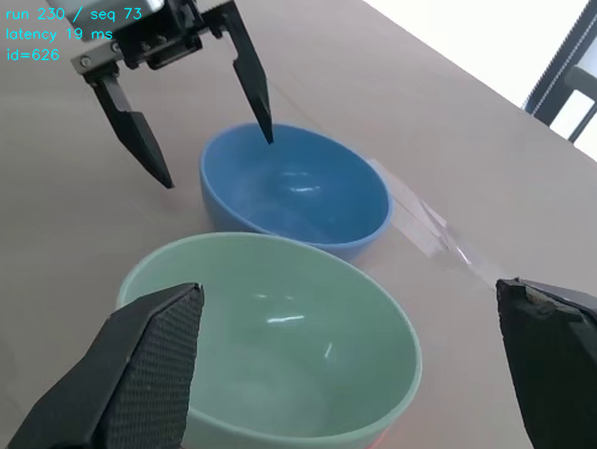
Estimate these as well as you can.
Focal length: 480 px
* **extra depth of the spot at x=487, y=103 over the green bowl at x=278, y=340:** 18 in
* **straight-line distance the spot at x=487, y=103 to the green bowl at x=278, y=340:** 23 in
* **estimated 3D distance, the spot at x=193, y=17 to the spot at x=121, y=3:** 4 in
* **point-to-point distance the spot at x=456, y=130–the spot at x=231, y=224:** 16 in
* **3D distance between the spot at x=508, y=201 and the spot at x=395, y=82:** 10 in
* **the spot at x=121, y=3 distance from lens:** 8 in
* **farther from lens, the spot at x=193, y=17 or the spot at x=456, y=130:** the spot at x=456, y=130
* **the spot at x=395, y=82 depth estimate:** 26 in
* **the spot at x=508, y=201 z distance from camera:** 20 in
